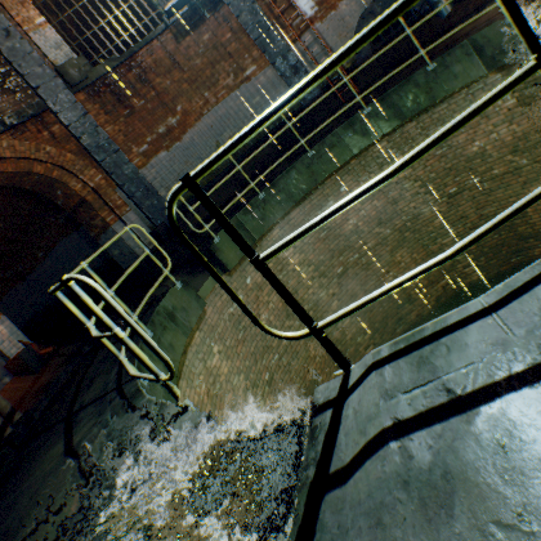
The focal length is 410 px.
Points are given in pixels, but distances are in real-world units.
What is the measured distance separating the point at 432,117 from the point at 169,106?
6925mm

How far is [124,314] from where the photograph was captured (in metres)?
2.66

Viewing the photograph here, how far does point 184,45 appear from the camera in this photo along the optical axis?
10782 millimetres

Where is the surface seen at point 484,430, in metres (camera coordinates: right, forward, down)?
(0.69, 1.42, 0.50)

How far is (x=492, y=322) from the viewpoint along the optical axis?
173 cm

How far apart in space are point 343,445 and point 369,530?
1.34ft

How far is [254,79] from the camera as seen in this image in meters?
11.2

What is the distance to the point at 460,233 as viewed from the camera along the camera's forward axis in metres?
9.53

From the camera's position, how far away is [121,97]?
10590mm

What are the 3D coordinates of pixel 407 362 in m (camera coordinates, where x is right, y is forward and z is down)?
(0.60, 1.89, 0.39)

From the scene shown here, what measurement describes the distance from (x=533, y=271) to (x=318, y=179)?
7376 millimetres

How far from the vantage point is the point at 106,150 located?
33.6ft

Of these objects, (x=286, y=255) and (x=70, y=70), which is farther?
(x=70, y=70)

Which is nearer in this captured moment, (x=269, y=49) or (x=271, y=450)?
(x=271, y=450)

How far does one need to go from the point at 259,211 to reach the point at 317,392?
6.62 metres

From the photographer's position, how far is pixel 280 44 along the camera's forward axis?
10690 mm

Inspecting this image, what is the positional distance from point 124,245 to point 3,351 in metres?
3.84

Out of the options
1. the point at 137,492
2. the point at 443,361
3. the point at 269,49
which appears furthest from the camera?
the point at 269,49

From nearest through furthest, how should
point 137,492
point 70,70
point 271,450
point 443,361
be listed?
point 443,361 < point 137,492 < point 271,450 < point 70,70

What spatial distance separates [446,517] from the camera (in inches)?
51.6

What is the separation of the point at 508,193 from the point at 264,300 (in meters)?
5.56

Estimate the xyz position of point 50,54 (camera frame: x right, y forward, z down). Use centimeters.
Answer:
(-560, 972, -550)

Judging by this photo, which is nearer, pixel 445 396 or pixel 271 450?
pixel 445 396
